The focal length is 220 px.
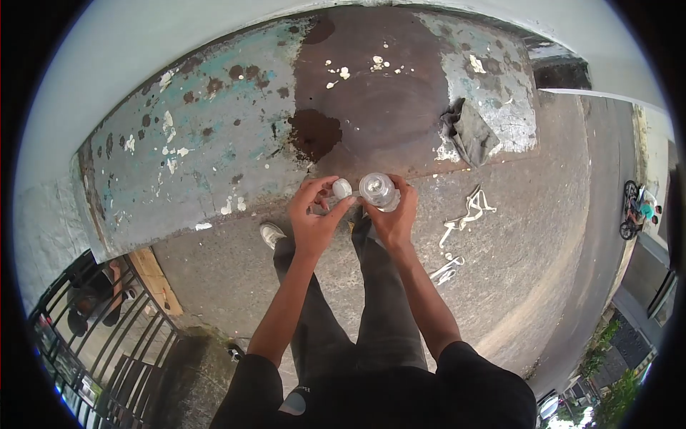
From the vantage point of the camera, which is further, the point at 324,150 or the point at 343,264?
the point at 343,264

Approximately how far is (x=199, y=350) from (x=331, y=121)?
1.80m

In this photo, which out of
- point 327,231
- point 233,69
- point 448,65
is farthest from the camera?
point 448,65

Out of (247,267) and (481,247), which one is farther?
(481,247)

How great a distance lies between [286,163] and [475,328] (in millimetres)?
2335

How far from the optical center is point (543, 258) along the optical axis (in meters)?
1.69

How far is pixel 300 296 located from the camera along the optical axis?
346mm

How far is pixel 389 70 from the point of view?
44.4 cm

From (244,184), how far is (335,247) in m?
0.77

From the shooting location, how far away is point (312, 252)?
332 millimetres

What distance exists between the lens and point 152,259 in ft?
3.36

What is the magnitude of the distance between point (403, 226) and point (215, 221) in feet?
1.56

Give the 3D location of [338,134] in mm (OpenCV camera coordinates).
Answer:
(-24, -201, 491)

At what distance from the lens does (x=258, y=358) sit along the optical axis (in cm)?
29.4

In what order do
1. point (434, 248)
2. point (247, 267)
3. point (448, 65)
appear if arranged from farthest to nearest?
1. point (434, 248)
2. point (247, 267)
3. point (448, 65)

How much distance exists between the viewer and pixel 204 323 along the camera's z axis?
1.29 m

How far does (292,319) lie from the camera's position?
0.34m

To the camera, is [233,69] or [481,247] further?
[481,247]

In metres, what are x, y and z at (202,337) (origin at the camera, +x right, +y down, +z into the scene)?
(-1.163, 0.934, 1.265)

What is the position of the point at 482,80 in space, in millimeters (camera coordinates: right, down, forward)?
(399, -414, 467)

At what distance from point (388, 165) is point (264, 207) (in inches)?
12.88

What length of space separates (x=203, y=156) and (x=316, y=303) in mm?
554

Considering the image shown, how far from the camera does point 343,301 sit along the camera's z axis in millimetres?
1337
